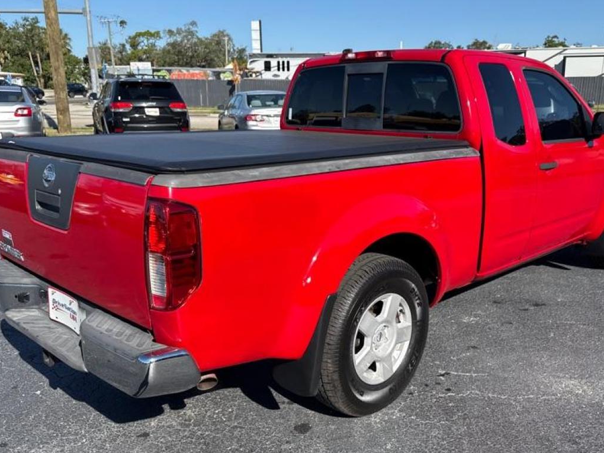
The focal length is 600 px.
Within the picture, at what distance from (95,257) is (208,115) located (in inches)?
1355

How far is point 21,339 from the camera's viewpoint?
4.28 meters

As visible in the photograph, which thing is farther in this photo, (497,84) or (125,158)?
(497,84)

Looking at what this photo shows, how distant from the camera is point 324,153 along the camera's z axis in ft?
9.24

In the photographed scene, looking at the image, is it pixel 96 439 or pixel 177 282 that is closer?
pixel 177 282

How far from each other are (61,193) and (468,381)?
8.16 feet

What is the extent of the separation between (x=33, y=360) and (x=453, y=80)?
3246mm

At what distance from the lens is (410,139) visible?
3.71 m

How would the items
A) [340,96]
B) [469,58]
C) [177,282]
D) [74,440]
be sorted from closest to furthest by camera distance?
[177,282], [74,440], [469,58], [340,96]

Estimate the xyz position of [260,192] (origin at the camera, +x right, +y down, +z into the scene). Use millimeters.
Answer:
(-169, -139, 2464)

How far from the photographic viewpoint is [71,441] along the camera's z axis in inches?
121

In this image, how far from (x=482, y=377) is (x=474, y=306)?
125cm

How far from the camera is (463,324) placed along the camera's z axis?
4.43 metres

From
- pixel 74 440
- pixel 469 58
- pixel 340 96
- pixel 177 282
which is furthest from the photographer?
pixel 340 96

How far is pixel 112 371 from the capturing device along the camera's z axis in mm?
2491

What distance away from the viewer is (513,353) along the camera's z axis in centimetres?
395

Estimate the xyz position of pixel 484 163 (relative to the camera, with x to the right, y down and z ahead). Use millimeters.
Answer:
(1122, -390, 3666)

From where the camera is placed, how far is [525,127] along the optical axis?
407cm

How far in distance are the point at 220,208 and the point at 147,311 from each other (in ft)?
1.72

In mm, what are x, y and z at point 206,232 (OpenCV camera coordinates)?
(-362, 23, 2306)

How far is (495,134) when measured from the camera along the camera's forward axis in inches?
150

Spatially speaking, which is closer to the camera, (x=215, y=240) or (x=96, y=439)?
(x=215, y=240)

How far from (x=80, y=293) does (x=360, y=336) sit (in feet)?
4.59
